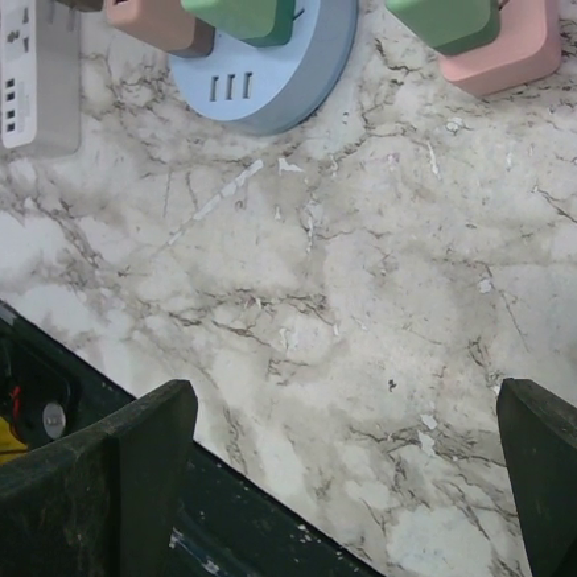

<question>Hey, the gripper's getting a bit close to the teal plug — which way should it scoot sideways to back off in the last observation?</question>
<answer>Left</answer>
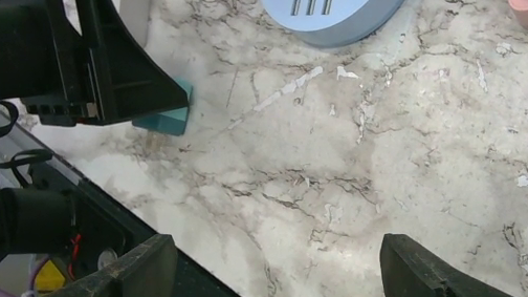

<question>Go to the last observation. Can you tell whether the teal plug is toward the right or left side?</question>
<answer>Left</answer>
